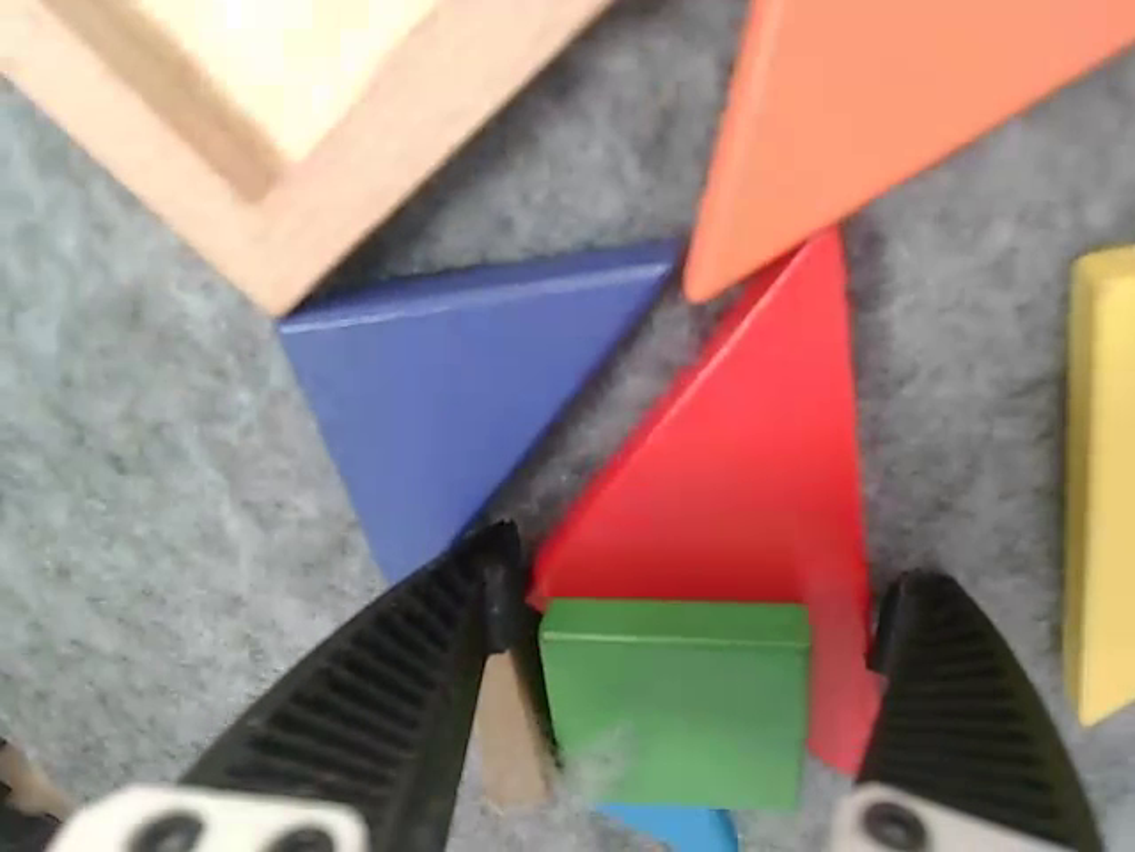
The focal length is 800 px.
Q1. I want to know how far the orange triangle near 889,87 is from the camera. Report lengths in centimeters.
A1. I'd say 7.5 cm.

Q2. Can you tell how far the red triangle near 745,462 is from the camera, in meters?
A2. The depth is 0.102 m.

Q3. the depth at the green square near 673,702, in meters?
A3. Depth: 0.116 m.

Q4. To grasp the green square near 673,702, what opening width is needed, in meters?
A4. 0.037 m wide.

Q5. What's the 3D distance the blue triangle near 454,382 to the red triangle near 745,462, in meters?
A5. My estimate is 0.038 m.

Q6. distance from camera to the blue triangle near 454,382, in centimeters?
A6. It's 10.2 cm away.

